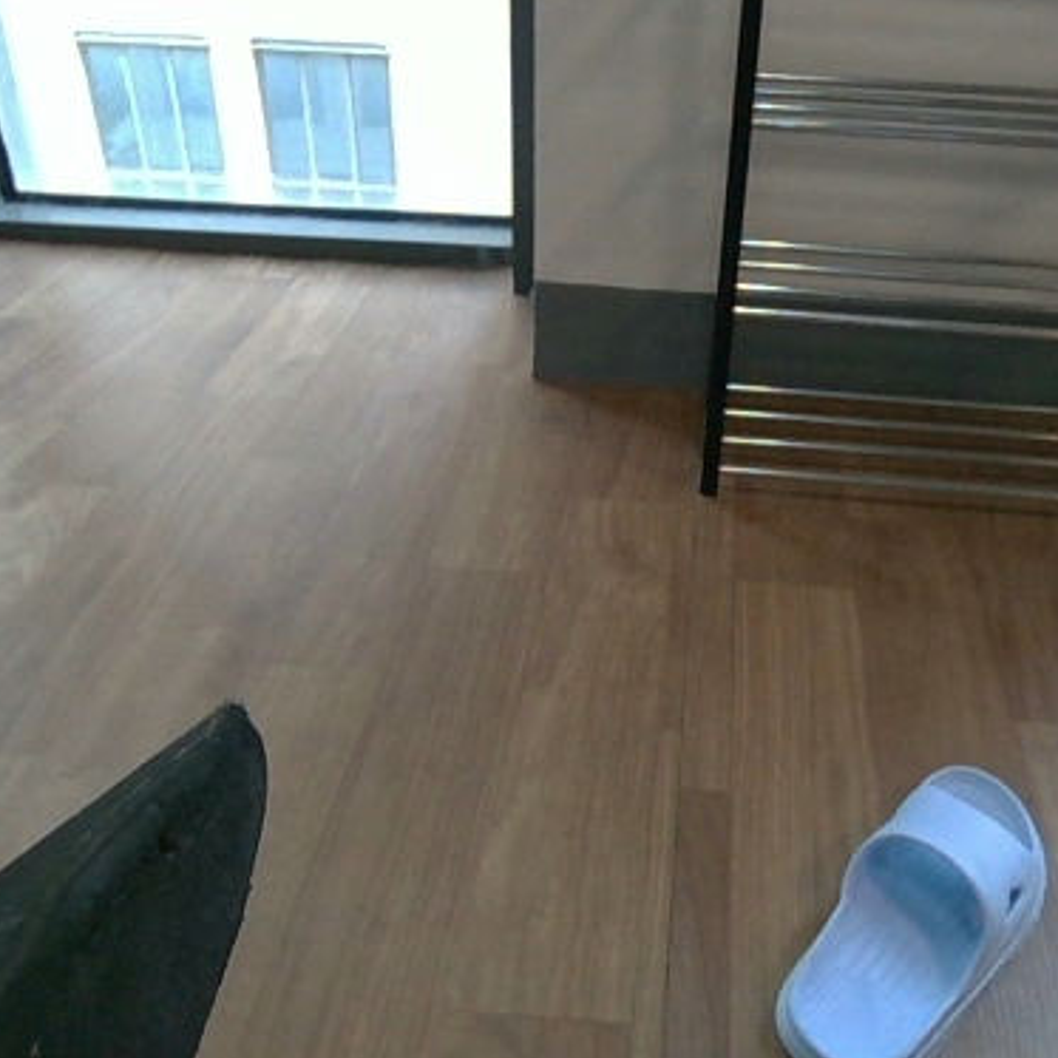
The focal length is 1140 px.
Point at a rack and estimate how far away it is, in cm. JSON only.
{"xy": [778, 435], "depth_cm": 119.8}
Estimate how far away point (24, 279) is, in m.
1.560
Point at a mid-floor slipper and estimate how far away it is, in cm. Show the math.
Pixel: (943, 889)
Endpoints: (844, 881), (983, 989)
Size in pixels = √((983 - 844)² + (989 - 881)²) = 176 px
Physical size ≈ 9.4 cm
Distance = focal length × physical size / size in pixels = 1140 × 9.4 / 176 = 60.9 cm
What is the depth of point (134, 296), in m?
1.501
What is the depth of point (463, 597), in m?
0.948
